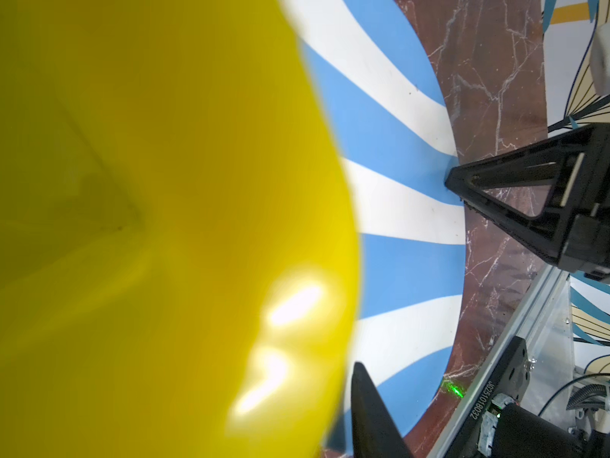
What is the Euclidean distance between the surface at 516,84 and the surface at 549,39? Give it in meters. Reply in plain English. The surface at 549,39 lies at a distance from the surface at 516,84 of about 0.149 meters.
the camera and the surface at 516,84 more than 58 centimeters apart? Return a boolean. false
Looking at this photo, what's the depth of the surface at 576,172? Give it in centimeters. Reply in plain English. The distance between the lens and the surface at 576,172 is 12.3 centimeters.
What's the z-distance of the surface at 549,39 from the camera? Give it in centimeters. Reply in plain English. The surface at 549,39 sits 31.2 centimeters from the camera.
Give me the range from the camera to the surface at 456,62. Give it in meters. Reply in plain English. Measured from the camera, the surface at 456,62 is 0.192 meters away.
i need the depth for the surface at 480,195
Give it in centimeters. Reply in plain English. Looking through the camera, the surface at 480,195 is about 16.5 centimeters away.
